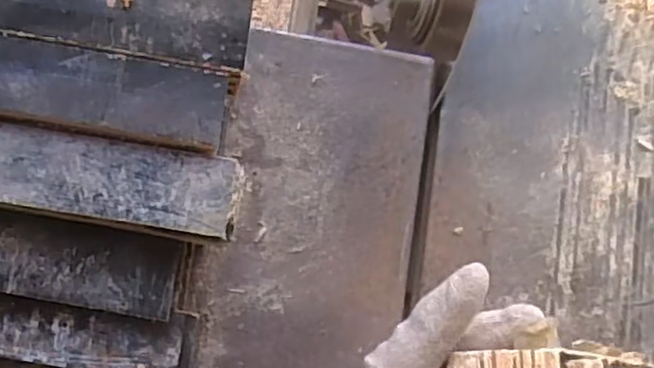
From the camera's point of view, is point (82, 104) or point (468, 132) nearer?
point (82, 104)

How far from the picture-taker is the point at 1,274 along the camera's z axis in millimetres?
485

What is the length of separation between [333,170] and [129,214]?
217 mm

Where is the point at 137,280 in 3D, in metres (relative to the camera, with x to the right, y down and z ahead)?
(-0.157, 0.080, 0.512)

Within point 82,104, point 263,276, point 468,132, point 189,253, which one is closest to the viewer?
point 82,104

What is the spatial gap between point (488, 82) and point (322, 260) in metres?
0.247

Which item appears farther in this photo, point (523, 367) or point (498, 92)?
point (498, 92)

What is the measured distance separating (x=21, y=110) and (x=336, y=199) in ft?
0.981

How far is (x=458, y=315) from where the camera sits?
0.259 m

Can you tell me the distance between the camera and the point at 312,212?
626mm

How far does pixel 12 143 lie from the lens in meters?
0.479

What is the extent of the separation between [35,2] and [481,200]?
0.448 meters

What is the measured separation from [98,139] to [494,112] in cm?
39.6

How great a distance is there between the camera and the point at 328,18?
1.139 metres

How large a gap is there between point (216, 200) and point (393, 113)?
231mm

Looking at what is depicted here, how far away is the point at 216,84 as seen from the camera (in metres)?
0.516

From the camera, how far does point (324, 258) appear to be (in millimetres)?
623

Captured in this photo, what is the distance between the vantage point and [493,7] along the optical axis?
0.711 meters

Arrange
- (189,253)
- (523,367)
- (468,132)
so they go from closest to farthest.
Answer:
(523,367) → (189,253) → (468,132)

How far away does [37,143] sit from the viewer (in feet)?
1.587

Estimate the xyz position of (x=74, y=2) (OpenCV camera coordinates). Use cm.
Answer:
(-20.1, -14.5, 49.6)

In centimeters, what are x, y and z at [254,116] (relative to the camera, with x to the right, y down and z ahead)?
(-7.2, -6.5, 62.9)

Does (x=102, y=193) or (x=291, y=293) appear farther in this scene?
(x=291, y=293)
